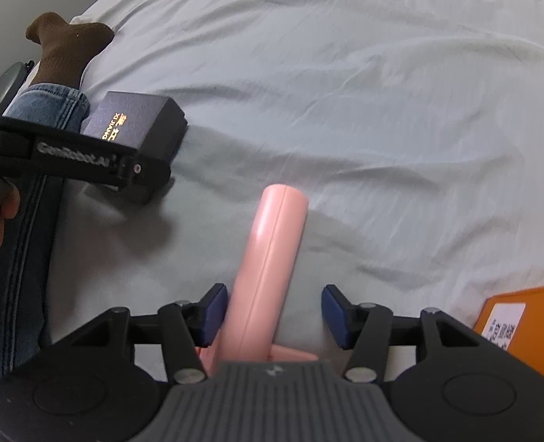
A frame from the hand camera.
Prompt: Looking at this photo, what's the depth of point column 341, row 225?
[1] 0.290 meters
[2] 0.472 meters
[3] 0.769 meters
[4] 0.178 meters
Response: [4] 0.178 meters

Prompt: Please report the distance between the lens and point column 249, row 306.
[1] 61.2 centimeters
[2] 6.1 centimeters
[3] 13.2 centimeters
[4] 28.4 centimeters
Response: [3] 13.2 centimeters

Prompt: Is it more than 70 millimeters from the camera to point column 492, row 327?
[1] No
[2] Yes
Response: [2] Yes

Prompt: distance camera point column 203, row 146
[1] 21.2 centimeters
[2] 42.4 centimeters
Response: [1] 21.2 centimeters

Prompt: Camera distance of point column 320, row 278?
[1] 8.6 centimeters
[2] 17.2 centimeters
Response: [2] 17.2 centimeters

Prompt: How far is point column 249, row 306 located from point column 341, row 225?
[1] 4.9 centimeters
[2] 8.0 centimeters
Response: [2] 8.0 centimeters

